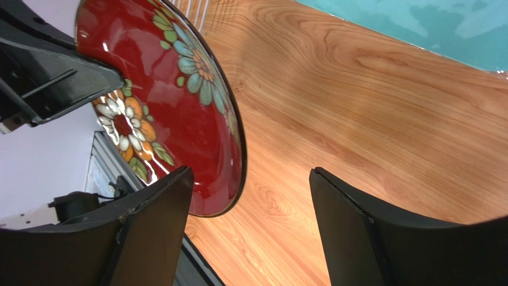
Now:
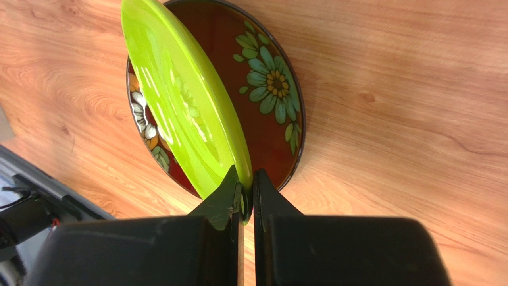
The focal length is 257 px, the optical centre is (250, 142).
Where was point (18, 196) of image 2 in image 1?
[113, 192]
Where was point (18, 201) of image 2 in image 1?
[117, 197]
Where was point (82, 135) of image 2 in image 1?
hidden
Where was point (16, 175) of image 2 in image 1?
[120, 176]
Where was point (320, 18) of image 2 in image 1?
[427, 160]
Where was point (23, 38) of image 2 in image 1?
hidden
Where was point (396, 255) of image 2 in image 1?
on the gripper
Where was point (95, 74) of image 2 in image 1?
hidden
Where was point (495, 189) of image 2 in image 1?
out of view
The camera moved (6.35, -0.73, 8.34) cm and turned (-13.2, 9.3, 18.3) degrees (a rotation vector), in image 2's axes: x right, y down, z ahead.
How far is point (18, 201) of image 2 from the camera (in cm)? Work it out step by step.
Same point in image 1: (117, 197)
Lens distortion: small
Corrected for the turn = (117, 197) rotated by (13.2, -9.3, -18.3) degrees = (84, 188)
Disparity in x = 84 - 18 = 66 px
Pixels from centre = 84 - 250 = -166 px
Depth = (focal length * move right - pixels from centre * move ahead) / disparity = (257 * 6.35 - (-166) * 8.34) / 66 = (1631.95 - (-1384.44)) / 66 = 3016.39 / 66 = 45.7 cm
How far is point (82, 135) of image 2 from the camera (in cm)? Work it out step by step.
Same point in image 1: hidden, so can't triangulate
Depth by eye ≈ 32.8 cm
